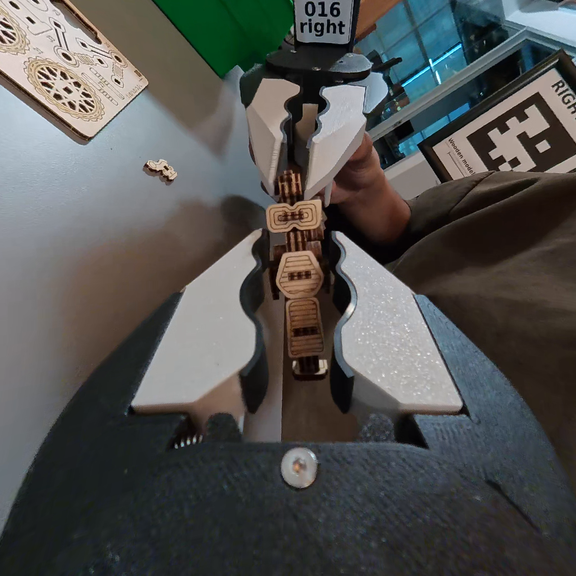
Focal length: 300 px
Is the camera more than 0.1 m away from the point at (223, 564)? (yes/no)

no

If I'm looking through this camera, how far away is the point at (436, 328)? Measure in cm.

About 8.1 cm.

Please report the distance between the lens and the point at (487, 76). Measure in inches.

The point at (487, 76) sits about 132.8 in away.

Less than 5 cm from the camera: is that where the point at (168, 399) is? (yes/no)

no

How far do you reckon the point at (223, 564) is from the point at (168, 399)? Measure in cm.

Around 3.2 cm, point to point.

